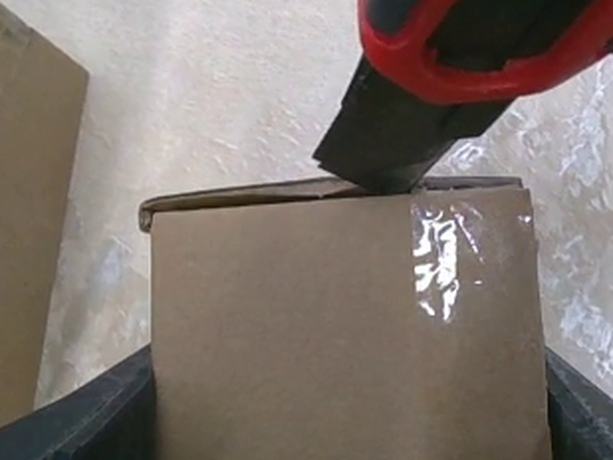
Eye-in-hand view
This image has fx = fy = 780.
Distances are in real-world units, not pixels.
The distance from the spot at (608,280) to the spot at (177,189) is one hundred twenty-seven millimetres.
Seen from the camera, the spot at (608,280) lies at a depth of two hundred nine millimetres.
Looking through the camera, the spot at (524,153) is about two hundred seventeen millimetres away.
